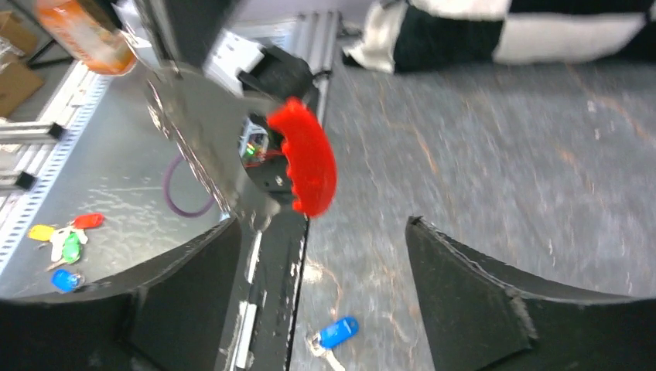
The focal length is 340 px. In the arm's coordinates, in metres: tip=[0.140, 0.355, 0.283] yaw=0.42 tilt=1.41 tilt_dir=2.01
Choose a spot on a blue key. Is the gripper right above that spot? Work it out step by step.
Blue key: pixel (340, 331)
Spot straight below the gripper: (362, 318)
Offset right in the picture ≈ -0.025 m
Offset up in the picture ≈ -0.014 m
Picture right, in the arm's axes = (cos(yaw), sin(yaw)) = (cos(0.42), sin(0.42)) = (0.913, 0.408)
Picture up, in the arm's axes = (-sin(yaw), cos(yaw)) = (-0.408, 0.913)
Move = offset right * picture right + offset up * picture up = -0.025 * (0.913, 0.408) + (-0.014) * (-0.408, 0.913) = (-0.017, -0.023) m
New position = tip + move = (0.140, 0.355) + (-0.017, -0.023) = (0.123, 0.332) m
Length of the move = sqrt((-0.017)^2 + (-0.023)^2) = 0.029 m
Lined up (within 0.02 m)? 0.029 >= 0.02, so no
